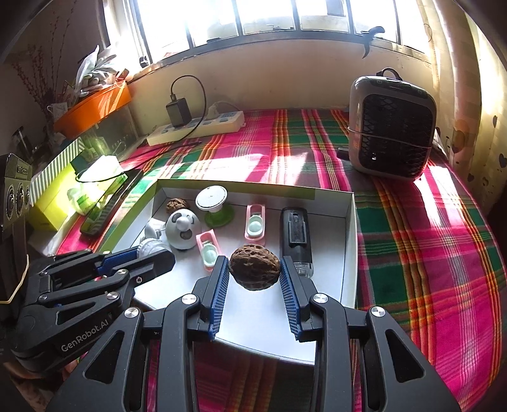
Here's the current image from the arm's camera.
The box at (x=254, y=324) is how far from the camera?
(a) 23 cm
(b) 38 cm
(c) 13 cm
c
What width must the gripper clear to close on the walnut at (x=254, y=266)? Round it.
3 cm
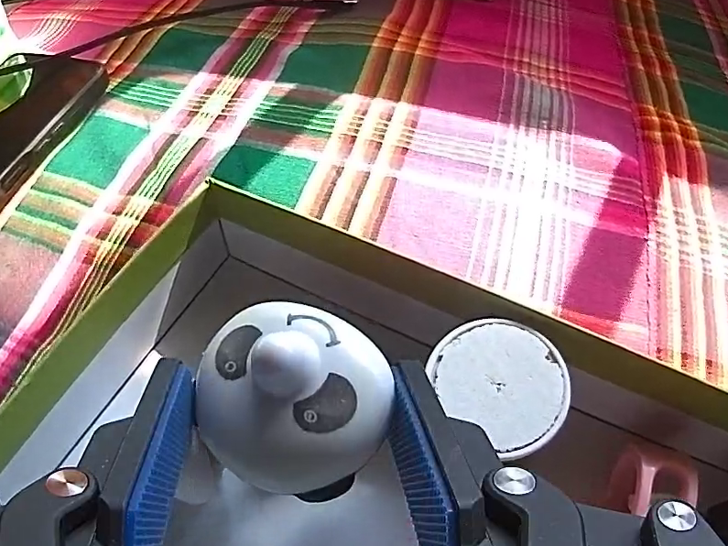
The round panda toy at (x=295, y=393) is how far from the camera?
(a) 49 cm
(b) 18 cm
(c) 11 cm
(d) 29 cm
c
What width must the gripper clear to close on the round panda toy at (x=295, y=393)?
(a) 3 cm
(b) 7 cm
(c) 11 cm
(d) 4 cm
d
